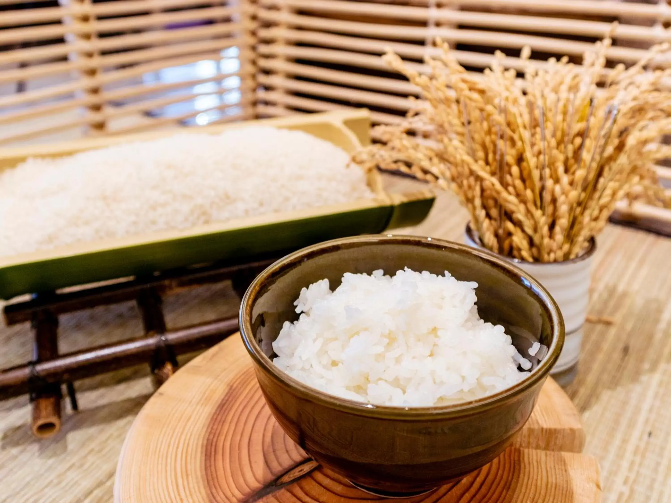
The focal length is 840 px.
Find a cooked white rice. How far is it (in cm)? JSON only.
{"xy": [397, 341], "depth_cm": 32.0}
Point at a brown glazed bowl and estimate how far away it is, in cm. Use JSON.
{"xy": [395, 428], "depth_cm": 28.2}
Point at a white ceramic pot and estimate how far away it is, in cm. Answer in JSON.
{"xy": [562, 292], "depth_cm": 43.4}
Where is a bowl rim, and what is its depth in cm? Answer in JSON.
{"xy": [386, 408], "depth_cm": 27.8}
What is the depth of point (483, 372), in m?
0.313
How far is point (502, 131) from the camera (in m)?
0.448
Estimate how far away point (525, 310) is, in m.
0.336
